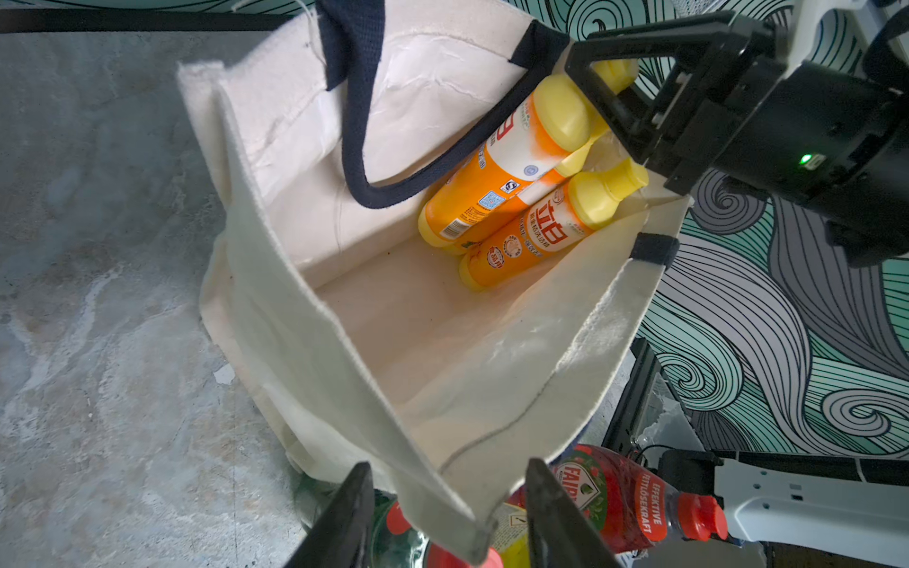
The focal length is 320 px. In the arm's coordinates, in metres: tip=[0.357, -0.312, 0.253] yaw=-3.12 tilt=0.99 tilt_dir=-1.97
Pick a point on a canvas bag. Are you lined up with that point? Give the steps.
Canvas bag: pixel (307, 298)
Spot straight below the gripper: (305, 445)
Offset right in the image ≈ -0.046 m
Offset up in the image ≈ 0.041 m
Image right, in the arm's axes = (cos(yaw), sin(yaw)) = (cos(-3.12), sin(-3.12)) = (-1.000, -0.022)
Image up, in the arm's axes = (-sin(yaw), cos(yaw)) = (0.022, -1.000)
Move = offset right × image right + offset up × image up = -0.046 × (-1.000, -0.022) + 0.041 × (0.022, -1.000) = (0.047, -0.040) m
Goal = tip + move = (0.357, -0.312) + (0.047, -0.040) = (0.404, -0.352) m
Length of the move = √(0.047² + (-0.040)²) = 0.062 m
Lined up (within 0.02 m)? 0.062 ≥ 0.02, so no
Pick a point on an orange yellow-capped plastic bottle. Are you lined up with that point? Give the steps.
Orange yellow-capped plastic bottle: pixel (575, 209)
Spot straight below the gripper: (305, 445)
Offset right in the image ≈ 0.172 m
Offset up in the image ≈ 0.186 m
Image right, in the arm's axes = (cos(yaw), sin(yaw)) = (cos(-3.12), sin(-3.12)) = (-1.000, -0.022)
Image up, in the arm's axes = (-sin(yaw), cos(yaw)) = (0.022, -1.000)
Move = offset right × image right + offset up × image up = 0.172 × (-1.000, -0.022) + 0.186 × (0.022, -1.000) = (-0.168, -0.190) m
Goal = tip + move = (0.357, -0.312) + (-0.168, -0.190) = (0.189, -0.502) m
Length of the move = √((-0.168)² + (-0.190)²) = 0.254 m
Lined up (within 0.02 m)? 0.254 ≥ 0.02, so no
